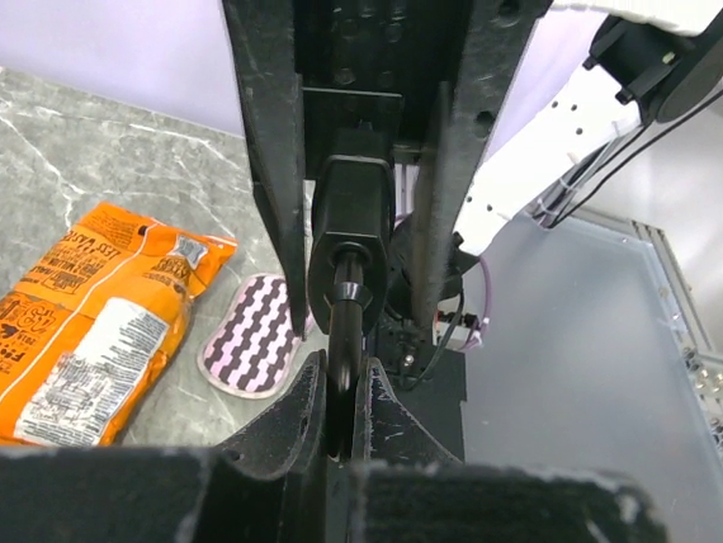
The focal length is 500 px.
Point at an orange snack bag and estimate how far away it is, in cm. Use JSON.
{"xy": [65, 354], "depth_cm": 43.3}
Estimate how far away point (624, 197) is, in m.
0.939
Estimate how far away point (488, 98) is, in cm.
16.0
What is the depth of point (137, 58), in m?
0.680
